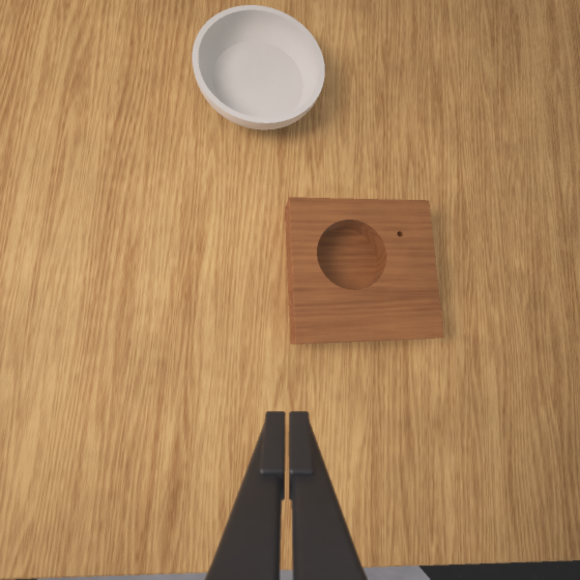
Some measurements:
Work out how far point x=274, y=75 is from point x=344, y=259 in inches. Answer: approximately 6.3 in
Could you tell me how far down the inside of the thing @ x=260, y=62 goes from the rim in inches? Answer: approximately 0.8 in
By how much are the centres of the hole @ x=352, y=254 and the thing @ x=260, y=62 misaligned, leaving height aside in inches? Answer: approximately 6.3 in
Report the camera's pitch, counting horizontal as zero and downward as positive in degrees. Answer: approximately 77°
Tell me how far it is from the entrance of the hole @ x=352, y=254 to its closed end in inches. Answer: approximately 0.8 in
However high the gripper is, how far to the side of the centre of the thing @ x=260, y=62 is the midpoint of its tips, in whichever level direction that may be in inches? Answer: approximately 9.2 in
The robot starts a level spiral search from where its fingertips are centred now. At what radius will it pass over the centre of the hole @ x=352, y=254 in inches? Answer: approximately 4.4 in
